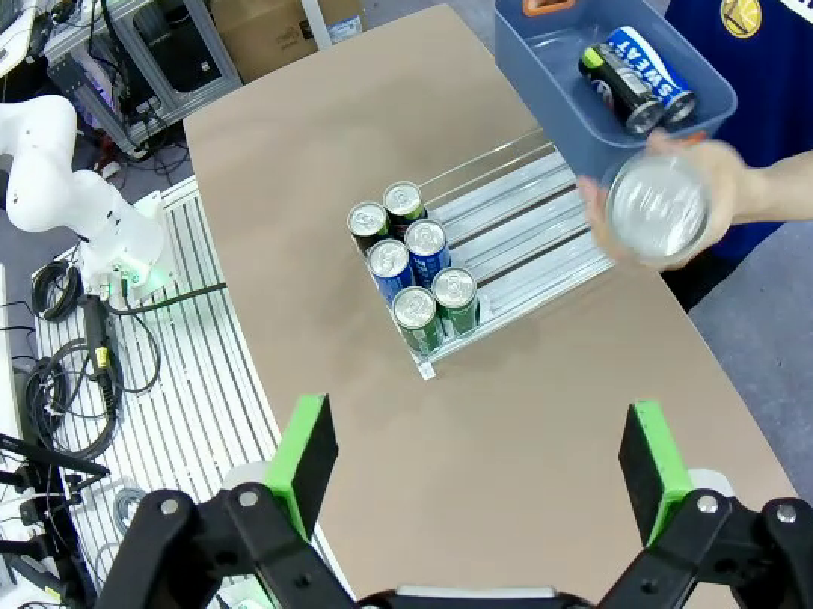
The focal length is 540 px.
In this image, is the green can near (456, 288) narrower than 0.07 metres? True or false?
true
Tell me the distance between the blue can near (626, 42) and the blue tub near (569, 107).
0.141 metres
